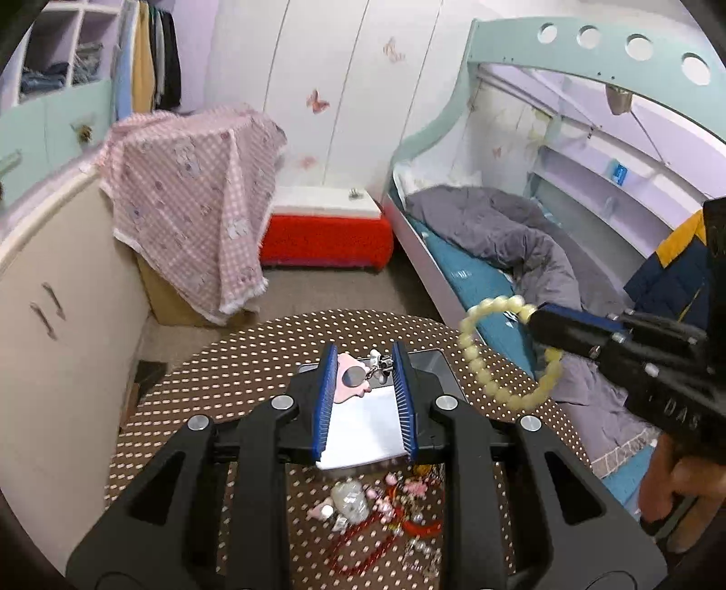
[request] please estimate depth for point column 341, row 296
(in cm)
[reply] about 145.8 centimetres
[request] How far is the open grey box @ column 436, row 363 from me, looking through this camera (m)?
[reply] about 0.263 metres
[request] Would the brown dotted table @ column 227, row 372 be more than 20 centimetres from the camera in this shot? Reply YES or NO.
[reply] YES
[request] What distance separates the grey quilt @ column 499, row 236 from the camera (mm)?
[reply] about 1129 millimetres
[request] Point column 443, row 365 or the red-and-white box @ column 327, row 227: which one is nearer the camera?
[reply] point column 443, row 365
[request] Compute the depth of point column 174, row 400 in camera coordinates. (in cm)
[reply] about 22.2 centimetres
